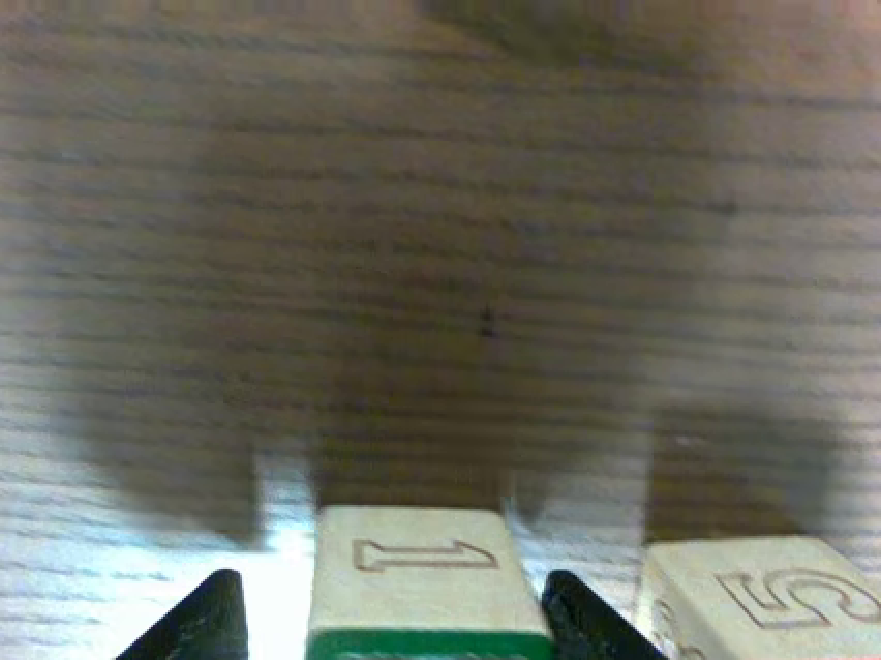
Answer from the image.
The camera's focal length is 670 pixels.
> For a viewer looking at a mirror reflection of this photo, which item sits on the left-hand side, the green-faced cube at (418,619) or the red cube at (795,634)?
the red cube
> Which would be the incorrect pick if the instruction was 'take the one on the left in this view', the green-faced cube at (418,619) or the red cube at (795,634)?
the red cube
